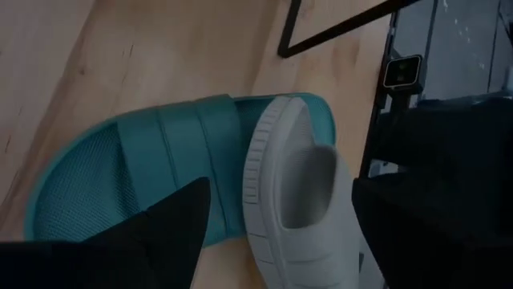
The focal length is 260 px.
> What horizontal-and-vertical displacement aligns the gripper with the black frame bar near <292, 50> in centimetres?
Correction is 2.4 centimetres to the right and 5.7 centimetres up.
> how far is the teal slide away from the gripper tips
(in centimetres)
8.8 centimetres in a straight line.
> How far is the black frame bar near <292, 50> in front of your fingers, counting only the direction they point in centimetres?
Something like 17.7 centimetres.
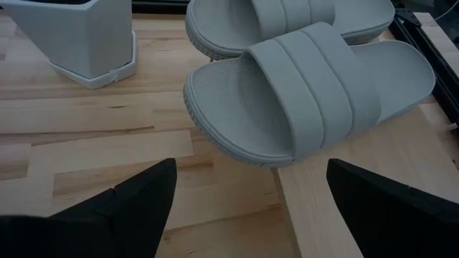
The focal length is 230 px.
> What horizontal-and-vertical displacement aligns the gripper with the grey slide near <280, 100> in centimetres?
Correction is 2.5 centimetres to the right and 1.9 centimetres up.
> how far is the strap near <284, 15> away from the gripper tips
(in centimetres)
16.0 centimetres in a straight line.
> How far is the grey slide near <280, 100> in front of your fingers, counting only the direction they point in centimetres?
Something like 6.9 centimetres.
